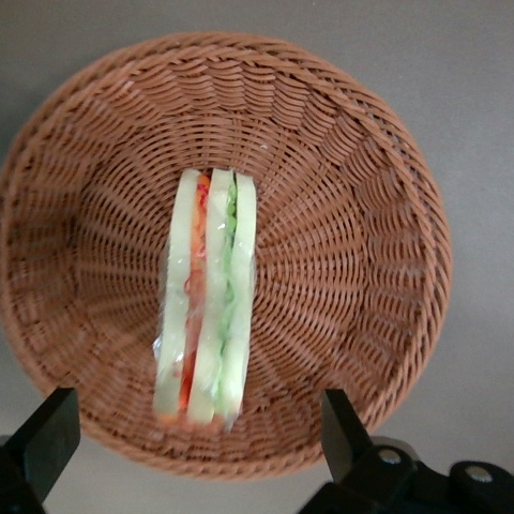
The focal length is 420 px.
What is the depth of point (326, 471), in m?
0.356
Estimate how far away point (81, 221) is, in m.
0.301
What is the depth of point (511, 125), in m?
0.273
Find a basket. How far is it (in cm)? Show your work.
Pixel: (353, 248)
Endpoints: (219, 33), (219, 479)
Span in pixels = 479 − 33 = 446 px
Real span ≈ 29.0 cm
Depth = focal length × real span / span in pixels = 420 × 29.0 / 446 = 27.3 cm
